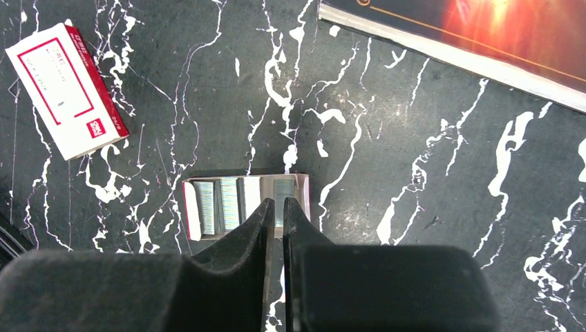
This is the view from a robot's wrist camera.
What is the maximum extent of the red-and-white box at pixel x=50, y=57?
70mm
